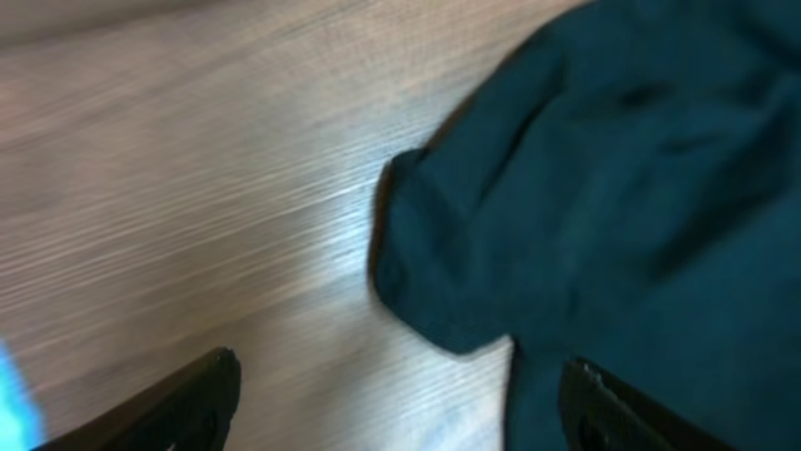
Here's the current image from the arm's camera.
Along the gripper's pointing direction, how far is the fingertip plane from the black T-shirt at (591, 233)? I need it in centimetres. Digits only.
15.2

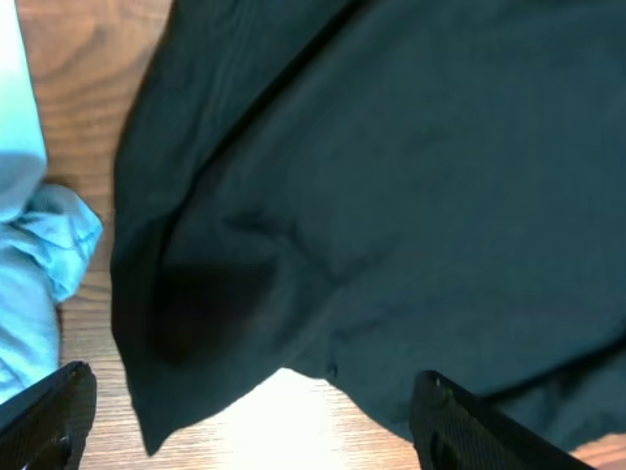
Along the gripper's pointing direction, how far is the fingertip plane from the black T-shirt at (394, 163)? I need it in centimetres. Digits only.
16.0

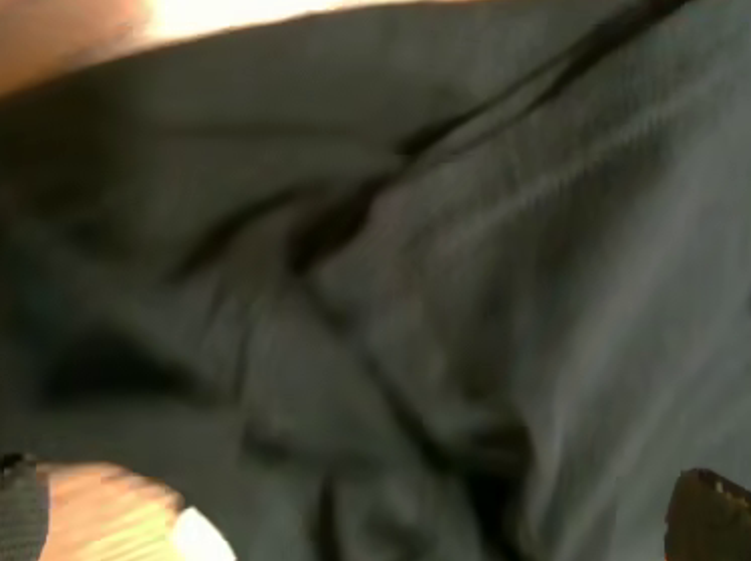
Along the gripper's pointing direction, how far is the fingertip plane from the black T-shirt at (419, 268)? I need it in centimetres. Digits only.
8.8

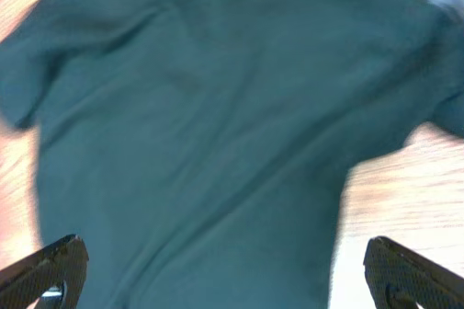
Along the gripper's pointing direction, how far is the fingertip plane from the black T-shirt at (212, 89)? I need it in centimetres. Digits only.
26.3

